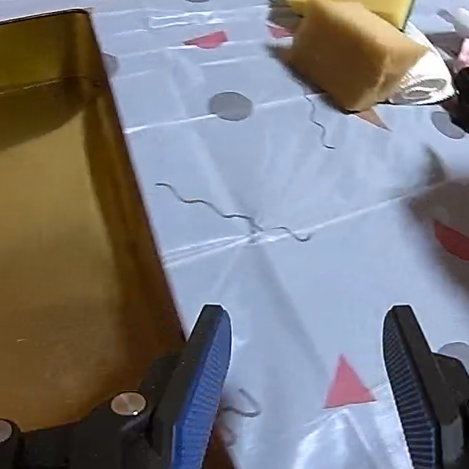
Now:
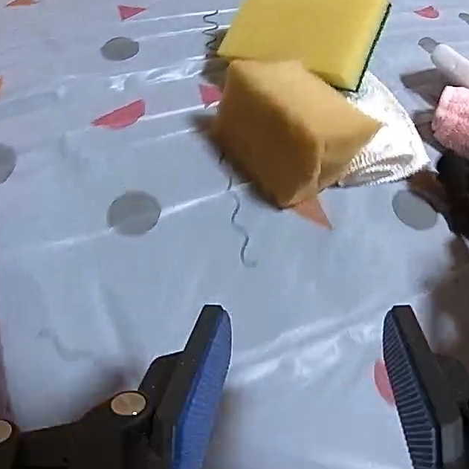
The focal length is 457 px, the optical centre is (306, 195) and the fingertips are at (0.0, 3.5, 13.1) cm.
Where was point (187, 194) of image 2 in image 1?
[272, 96]
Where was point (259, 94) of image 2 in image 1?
[337, 19]
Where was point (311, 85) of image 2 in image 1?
[374, 18]
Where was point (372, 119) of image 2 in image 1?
[422, 45]
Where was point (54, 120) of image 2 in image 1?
[148, 40]
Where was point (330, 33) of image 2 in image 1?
out of view
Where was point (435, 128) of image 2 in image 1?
[457, 71]
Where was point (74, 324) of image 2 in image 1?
[189, 180]
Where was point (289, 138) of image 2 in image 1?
[363, 52]
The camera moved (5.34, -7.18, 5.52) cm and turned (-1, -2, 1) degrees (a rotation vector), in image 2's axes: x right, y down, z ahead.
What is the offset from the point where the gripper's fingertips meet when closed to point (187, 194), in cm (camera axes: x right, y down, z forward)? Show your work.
In image 1: (272, 96)
Lens distortion: small
With the camera's turn undone = (272, 96) rotated by (1, 2, -1) degrees = (286, 88)
Disparity in y = 88 - 194 = -106 px
Pixels from centre = 88 - 195 = -107 px
Depth = (focal length * move down - pixels from centre * move ahead) / disparity = (457 * (-7.18) - (-107) * 5.52) / (-106) = (-3281.26 - (-590.64)) / (-106) = -2690.62 / (-106) = 25.4 cm
Right of the camera = (x - centre x) * depth / focal length = (187 - 306) * 25.4 / 457 = -6.6 cm
Down from the camera = (y - centre y) * depth / focal length = (194 - 195) * 25.4 / 457 = -0.1 cm
Offset = (right, down, depth) - fingertips = (-6.6, -0.1, 25.4) - (0.0, 3.5, 13.1) = (-6.6, -3.6, 12.3) cm
Would closing now pinch that exact spot? no
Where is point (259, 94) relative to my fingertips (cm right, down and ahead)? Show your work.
In image 1: (337, 19)
Lens distortion: noticeable, but triangulation still works here
With the camera's turn undone = (337, 19) rotated by (1, 2, -1) degrees = (350, 9)
Disparity in x = 350 - 259 = 91 px
Pixels from centre = 350 - 306 = 44 px
Depth = (focal length * move right - pixels from centre * move ahead) / disparity = (457 * 5.34 - 44 * 5.52) / 91 = (2440.38 - 242.88) / 91 = 2197.5 / 91 = 24.1 cm
Right of the camera: about -2.5 cm
Down from the camera: about -5.5 cm
Offset = (right, down, depth) - fingertips = (-2.5, -5.5, 24.1) - (0.0, 3.5, 13.1) = (-2.5, -9.0, 11.0) cm
Would closing now pinch that exact spot? no
